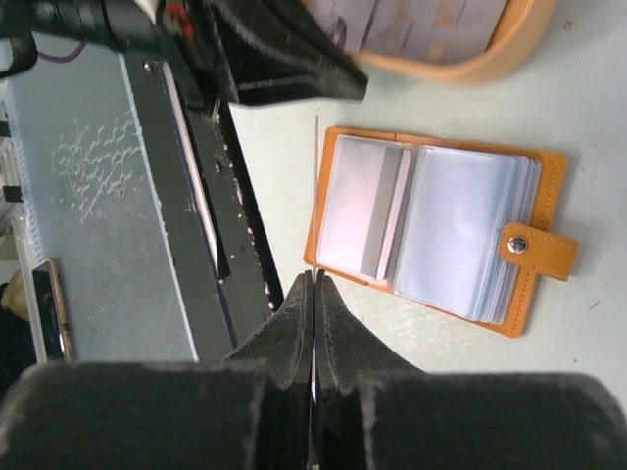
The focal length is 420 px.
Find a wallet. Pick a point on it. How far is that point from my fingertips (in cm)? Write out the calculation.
Where the fingertips would meet: at (314, 283), depth ≈ 14.9 cm
Wallet: at (435, 208), depth ≈ 25.1 cm
Forward = object depth - fingertip depth = 25.1 - 14.9 = 10.2 cm
Right of the fingertips ≈ 7.1 cm
Down from the fingertips ≈ -3.3 cm
Total distance = √(forward² + right² + down²) = √(10.2² + 7.1² + (-3.3)²) = 12.9 cm
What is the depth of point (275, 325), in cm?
9.7
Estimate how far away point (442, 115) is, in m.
0.259
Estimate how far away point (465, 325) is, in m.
0.257
